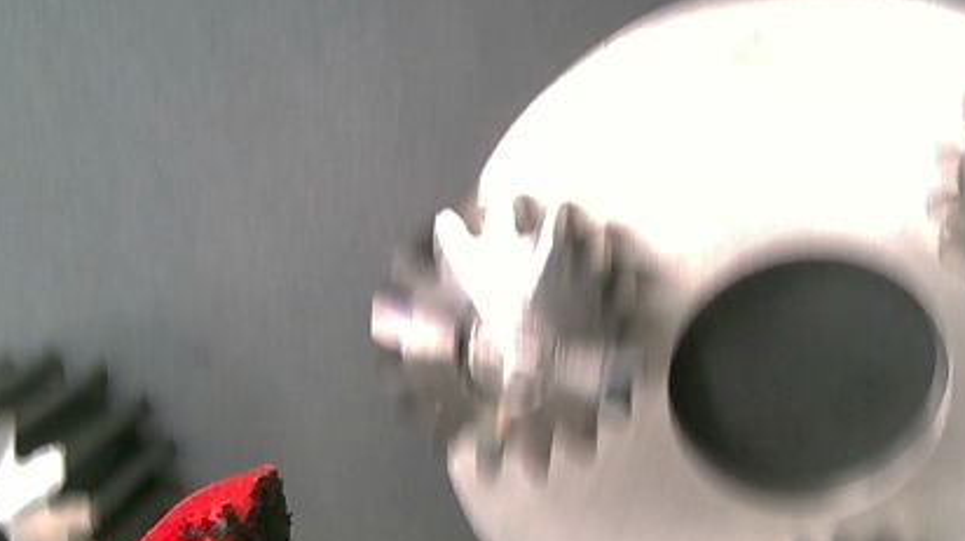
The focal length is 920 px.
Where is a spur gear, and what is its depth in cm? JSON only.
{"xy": [497, 324], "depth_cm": 14.8}
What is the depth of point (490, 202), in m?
0.163
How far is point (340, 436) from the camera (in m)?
0.185
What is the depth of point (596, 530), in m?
0.185
